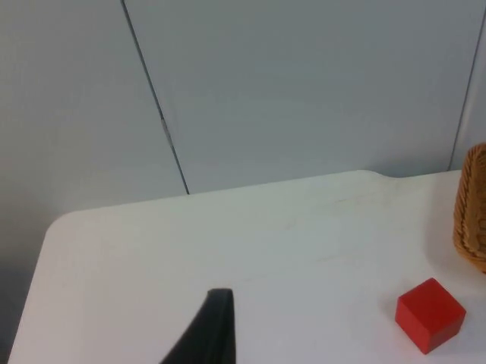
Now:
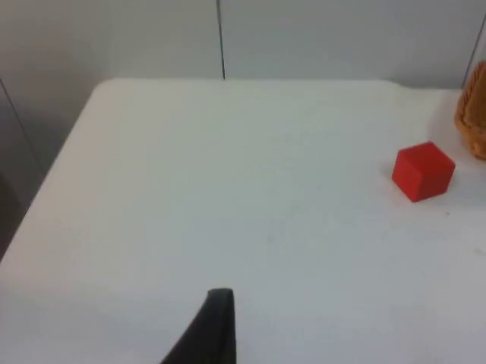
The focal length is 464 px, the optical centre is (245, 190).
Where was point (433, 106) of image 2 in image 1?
[423, 200]
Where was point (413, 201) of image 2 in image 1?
[425, 353]
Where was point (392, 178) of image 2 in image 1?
[395, 320]
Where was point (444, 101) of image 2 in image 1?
[435, 193]
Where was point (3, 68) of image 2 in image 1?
out of view
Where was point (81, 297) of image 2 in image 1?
out of view
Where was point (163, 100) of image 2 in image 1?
[124, 236]
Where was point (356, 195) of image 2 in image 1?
[358, 350]
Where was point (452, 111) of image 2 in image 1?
[445, 205]
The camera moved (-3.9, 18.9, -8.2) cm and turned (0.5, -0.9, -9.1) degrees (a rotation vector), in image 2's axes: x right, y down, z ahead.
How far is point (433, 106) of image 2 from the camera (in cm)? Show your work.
Same point in image 1: (423, 200)
Lens distortion: small
Without the rotation = (423, 200) rotated by (-0.5, 0.9, 9.1) degrees = (427, 233)
Parallax in y = 233 - 106 = 127 px
Pixels from centre = 233 - 190 = 43 px
Depth = (focal length * move down - pixels from centre * move ahead) / parallax = (464 * 18.9 - 43 * (-8.2)) / 127 = (8769.6 - (-352.6)) / 127 = 9122.2 / 127 = 71.8 cm
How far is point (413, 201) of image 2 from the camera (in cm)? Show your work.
Same point in image 1: (425, 353)
Lens distortion: small
Without the rotation = (425, 353) rotated by (-0.5, 0.9, 9.1) degrees = (405, 386)
Parallax in y = 386 - 201 = 185 px
Pixels from centre = 386 - 190 = 196 px
Depth = (focal length * move down - pixels from centre * move ahead) / parallax = (464 * 18.9 - 196 * (-8.2)) / 185 = (8769.6 - (-1607.2)) / 185 = 10376.8 / 185 = 56.1 cm
